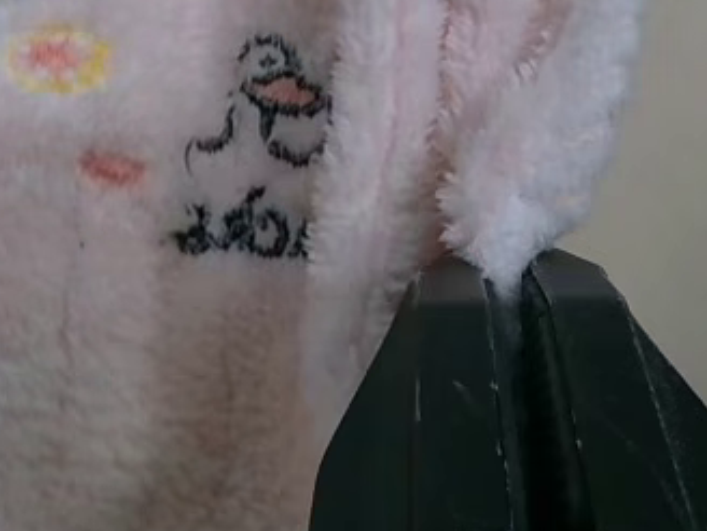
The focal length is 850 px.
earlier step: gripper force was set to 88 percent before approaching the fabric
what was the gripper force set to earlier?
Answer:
it was set to 88 percent.
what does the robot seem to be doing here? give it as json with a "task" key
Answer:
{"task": "gripping or handling a fluffy pale pink cloth"}
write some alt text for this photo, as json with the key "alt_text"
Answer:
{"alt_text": "close-up of a black gripper at the edge of a fluffy pale fabric with a cartoon duck-like design and dark lettering"}
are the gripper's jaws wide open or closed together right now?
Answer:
they're pretty much closed together, with just a narrow gap between them.
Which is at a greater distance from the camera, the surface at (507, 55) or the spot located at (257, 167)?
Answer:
The spot located at (257, 167)
